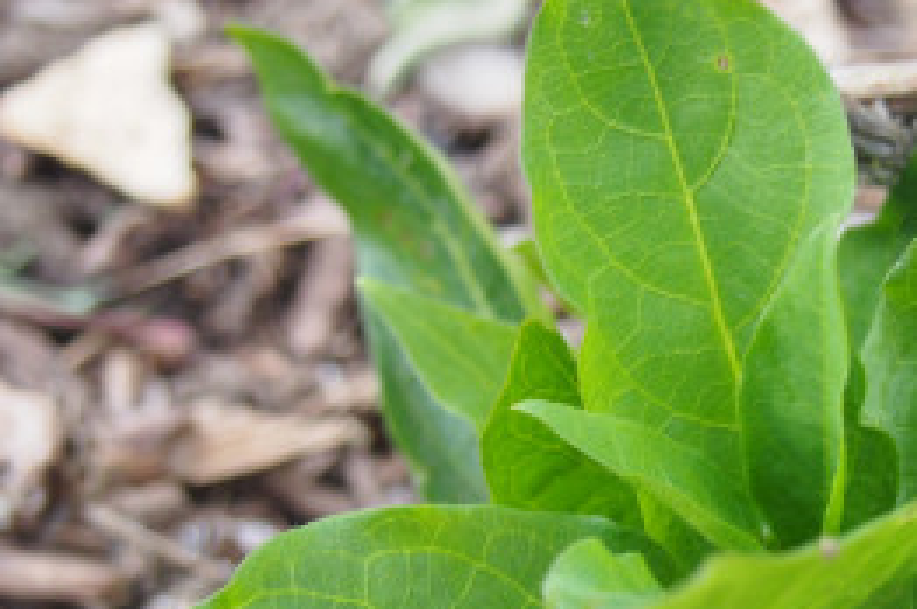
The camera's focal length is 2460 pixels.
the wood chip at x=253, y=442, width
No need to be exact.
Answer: 1 cm.
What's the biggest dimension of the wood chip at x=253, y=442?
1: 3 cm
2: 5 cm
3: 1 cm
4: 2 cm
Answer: 1
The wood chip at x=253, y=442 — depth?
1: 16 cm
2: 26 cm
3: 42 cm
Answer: 3
